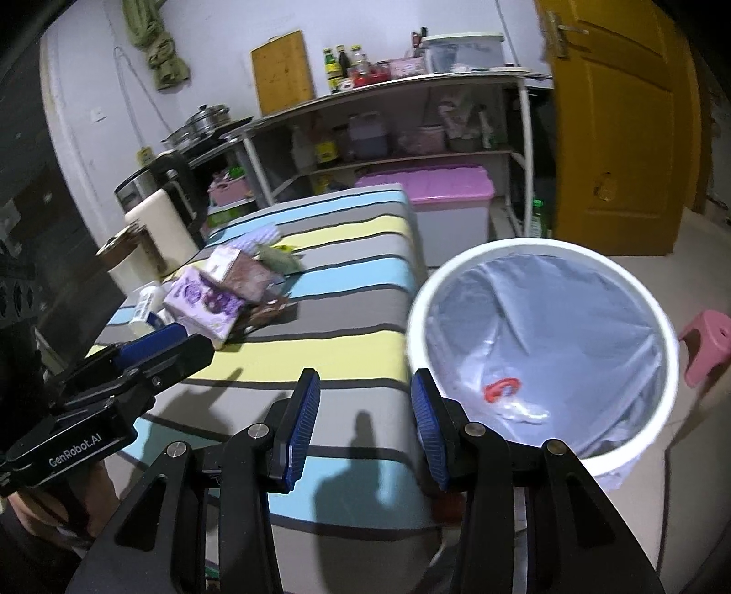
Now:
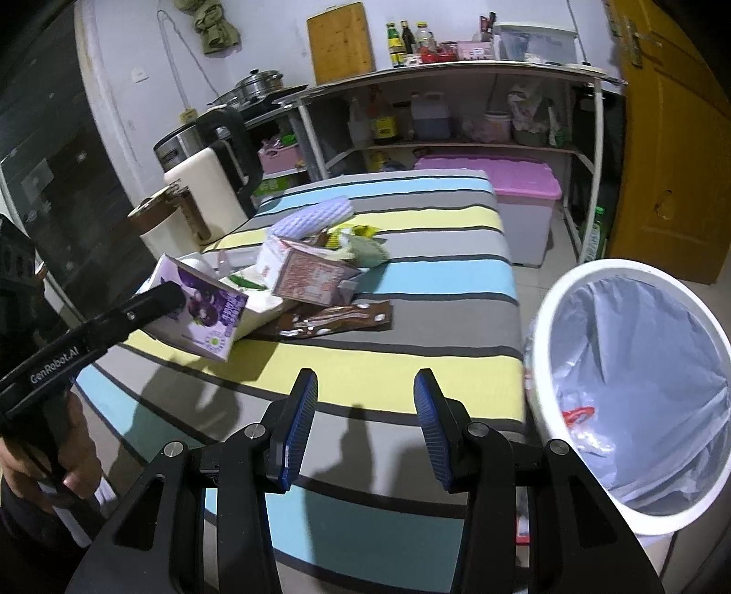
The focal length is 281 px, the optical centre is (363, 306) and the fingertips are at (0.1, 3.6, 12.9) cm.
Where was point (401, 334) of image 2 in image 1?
[305, 324]
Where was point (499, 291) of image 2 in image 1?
[388, 282]
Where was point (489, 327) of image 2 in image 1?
[375, 311]
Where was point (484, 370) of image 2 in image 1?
[367, 343]
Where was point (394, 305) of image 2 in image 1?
[301, 303]
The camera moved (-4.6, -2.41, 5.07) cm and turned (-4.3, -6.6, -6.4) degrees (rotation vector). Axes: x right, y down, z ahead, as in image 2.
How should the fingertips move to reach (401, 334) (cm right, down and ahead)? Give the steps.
In image 1: (305, 324)
Lens distortion: small
Corrected for the turn = (305, 324) rotated by (4.3, 6.6, 6.4) degrees = (338, 298)
Parallax in x = 338 - 401 = -63 px
Pixels from centre = 338 - 363 = -25 px
Depth = (focal length * move right - pixels from centre * move ahead) / parallax = (281 * (-4.6) - (-25) * 5.07) / (-63) = (-1292.6 - (-126.75)) / (-63) = -1165.85 / (-63) = 18.5 cm
Right of the camera = (x - centre x) * depth / focal length = (401 - 363) * 18.5 / 281 = 2.5 cm
Down from the camera = (y - centre y) * depth / focal length = (334 - 306) * 18.5 / 281 = 1.8 cm
Offset = (right, down, depth) - fingertips = (2.5, 1.8, 18.5) - (0.1, 3.6, 12.9) = (2.4, -1.8, 5.6) cm
Between the fingers? no
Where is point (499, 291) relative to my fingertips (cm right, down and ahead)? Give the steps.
In image 1: (388, 282)
Lens distortion: too large to triangulate
Estimated depth ~ 18.8 cm
Right of the camera ~ 9.9 cm
Down from the camera ~ -1.1 cm
Offset = (right, down, depth) - fingertips = (9.9, -1.1, 18.8) - (0.1, 3.6, 12.9) = (9.8, -4.7, 5.9) cm
Between the fingers? no
